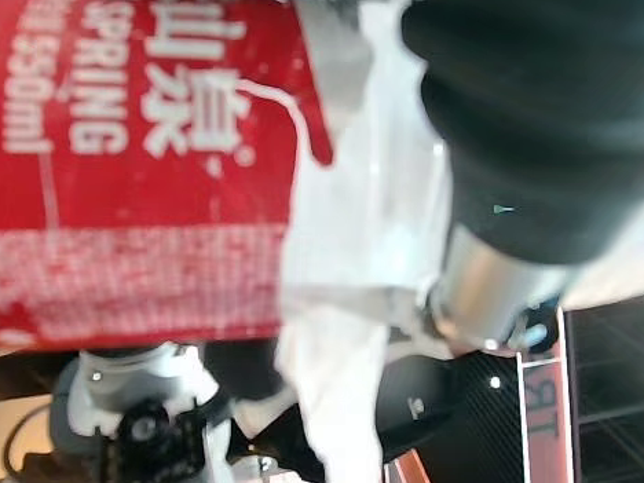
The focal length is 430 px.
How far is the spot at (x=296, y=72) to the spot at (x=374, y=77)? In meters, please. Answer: 0.012 m
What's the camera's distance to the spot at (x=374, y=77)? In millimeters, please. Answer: 68 mm
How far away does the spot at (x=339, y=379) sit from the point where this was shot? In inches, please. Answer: 3.7 in
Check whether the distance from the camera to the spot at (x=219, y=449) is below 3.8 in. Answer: no
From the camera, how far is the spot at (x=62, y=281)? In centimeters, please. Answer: 6.9 cm
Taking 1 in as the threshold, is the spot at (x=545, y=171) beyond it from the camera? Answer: yes
